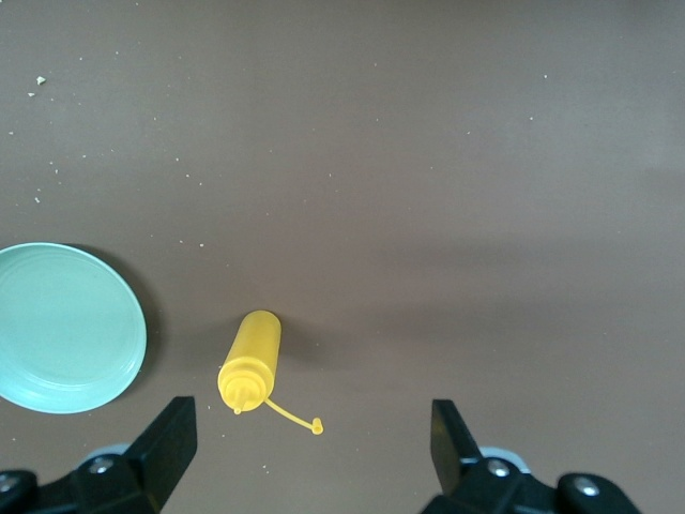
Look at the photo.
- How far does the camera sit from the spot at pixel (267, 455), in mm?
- ~527mm
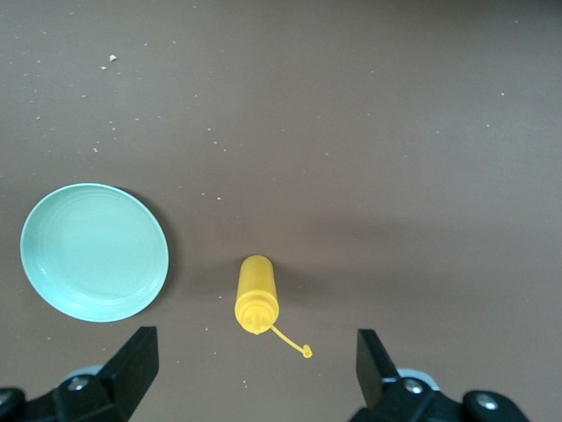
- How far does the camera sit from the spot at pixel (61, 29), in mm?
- ~432mm
